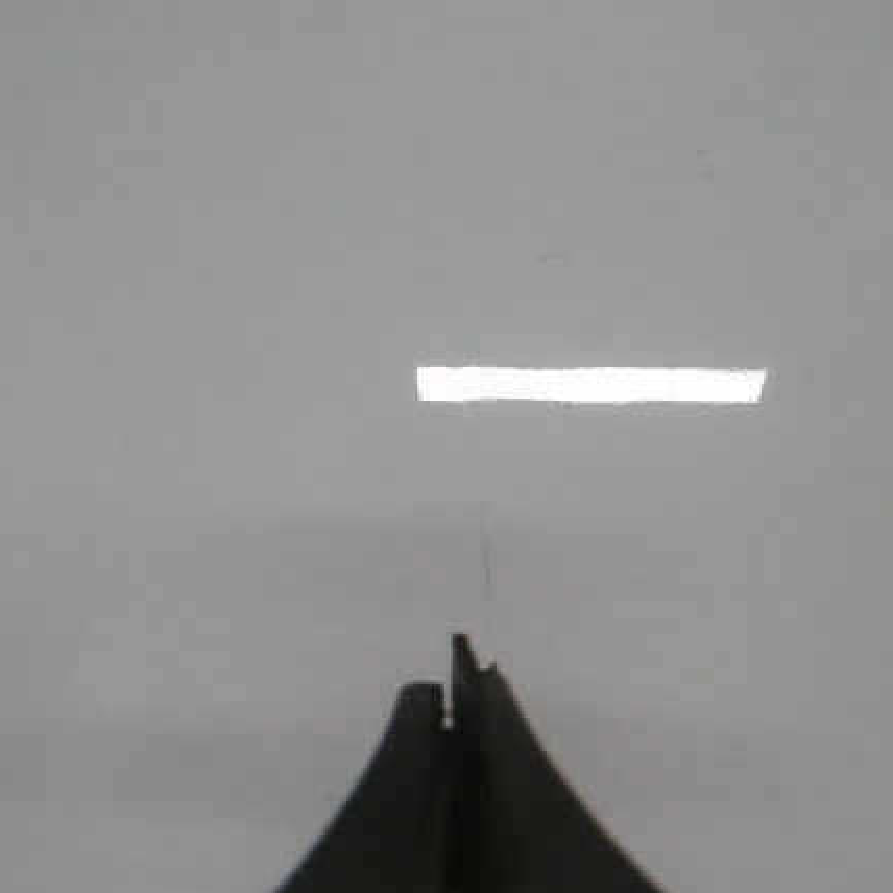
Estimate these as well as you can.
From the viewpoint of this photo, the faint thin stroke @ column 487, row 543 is 0.316 metres away.
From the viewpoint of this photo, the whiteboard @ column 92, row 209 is 0.322 metres away.
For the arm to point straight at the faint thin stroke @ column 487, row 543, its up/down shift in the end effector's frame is 0.059 metres down.
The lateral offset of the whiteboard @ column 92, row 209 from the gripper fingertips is 0.113 metres left.
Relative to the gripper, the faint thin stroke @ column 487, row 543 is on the right.
